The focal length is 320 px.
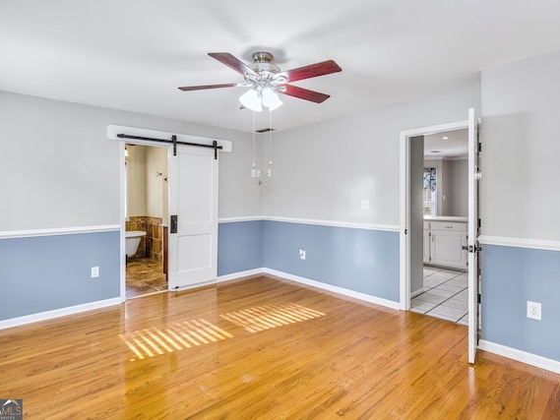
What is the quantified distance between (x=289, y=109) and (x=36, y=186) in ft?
9.55

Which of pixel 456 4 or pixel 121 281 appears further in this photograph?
pixel 121 281

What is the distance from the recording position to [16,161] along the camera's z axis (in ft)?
10.5

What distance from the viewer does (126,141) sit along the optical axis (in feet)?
12.9

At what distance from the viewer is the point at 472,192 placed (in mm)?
2546

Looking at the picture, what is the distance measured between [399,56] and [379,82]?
0.53 m

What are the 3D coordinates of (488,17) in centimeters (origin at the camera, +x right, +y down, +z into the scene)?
(126, -116, 195)

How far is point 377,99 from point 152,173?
485 centimetres

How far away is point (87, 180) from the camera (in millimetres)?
3648

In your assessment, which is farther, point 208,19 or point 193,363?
point 193,363

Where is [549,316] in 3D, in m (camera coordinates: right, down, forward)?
(2.06, 0.81, 2.48)

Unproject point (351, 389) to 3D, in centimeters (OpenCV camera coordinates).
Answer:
(49, 123, 221)

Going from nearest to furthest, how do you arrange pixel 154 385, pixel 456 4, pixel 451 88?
pixel 456 4 < pixel 154 385 < pixel 451 88

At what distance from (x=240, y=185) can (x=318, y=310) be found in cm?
239

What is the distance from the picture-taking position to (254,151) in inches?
210

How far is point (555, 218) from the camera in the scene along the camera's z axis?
2.45m

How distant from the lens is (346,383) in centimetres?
228

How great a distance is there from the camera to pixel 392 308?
3.80 m

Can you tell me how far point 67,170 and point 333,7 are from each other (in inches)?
127

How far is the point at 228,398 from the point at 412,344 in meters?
1.72

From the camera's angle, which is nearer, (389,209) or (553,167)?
(553,167)

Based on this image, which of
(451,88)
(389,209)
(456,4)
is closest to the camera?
(456,4)

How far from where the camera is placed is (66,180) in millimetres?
3510
